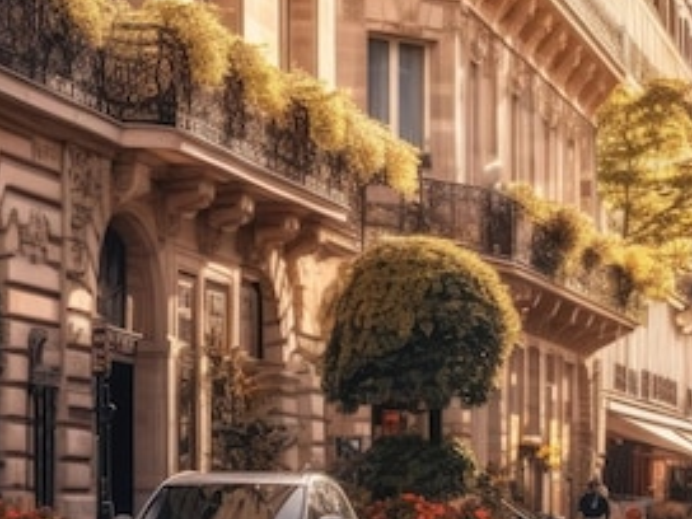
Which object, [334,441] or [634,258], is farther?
[634,258]

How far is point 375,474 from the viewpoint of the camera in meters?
41.4

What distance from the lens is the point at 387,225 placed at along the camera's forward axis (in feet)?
154

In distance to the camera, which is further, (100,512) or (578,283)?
(578,283)

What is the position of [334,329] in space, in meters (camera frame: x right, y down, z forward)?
(-0.17, 1.02, 40.90)

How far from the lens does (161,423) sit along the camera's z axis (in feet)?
111

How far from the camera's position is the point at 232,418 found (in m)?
36.8

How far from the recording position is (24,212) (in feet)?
96.2

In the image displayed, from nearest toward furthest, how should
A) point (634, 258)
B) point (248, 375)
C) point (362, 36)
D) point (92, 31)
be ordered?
point (92, 31)
point (248, 375)
point (362, 36)
point (634, 258)

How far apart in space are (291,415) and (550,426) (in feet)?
66.2

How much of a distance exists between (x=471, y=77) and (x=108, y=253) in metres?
20.0

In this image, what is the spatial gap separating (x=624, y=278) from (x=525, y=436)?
252 inches

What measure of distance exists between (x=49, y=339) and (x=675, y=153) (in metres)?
40.3

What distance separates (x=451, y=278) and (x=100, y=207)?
1080 centimetres

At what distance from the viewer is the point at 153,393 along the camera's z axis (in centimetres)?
3397

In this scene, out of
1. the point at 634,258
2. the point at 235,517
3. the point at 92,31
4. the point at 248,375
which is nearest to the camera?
the point at 235,517

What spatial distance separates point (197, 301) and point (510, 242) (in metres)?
15.9

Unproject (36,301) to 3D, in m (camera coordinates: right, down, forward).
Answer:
(-3.27, 0.44, 29.65)

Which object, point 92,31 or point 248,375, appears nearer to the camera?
point 92,31

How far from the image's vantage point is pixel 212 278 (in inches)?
1418

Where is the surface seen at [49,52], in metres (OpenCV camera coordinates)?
(-3.09, -2.16, 29.30)

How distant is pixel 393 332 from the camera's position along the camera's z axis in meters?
40.5

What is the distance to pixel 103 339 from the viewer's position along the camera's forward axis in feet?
103
